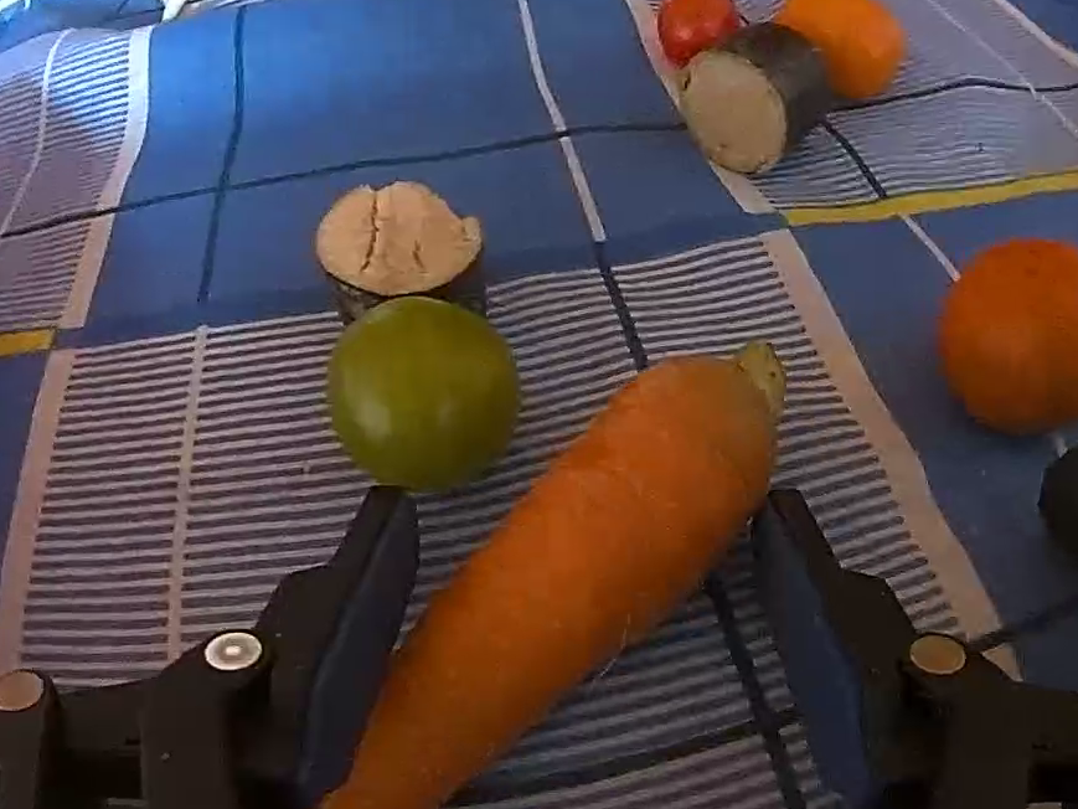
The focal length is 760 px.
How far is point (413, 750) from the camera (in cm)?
8.6
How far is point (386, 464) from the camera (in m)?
0.12
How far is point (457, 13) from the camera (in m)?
0.24
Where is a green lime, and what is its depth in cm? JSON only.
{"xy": [418, 376], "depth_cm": 11.8}
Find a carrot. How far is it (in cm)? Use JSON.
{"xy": [612, 537], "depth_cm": 10.0}
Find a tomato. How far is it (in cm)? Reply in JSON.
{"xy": [695, 17], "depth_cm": 21.7}
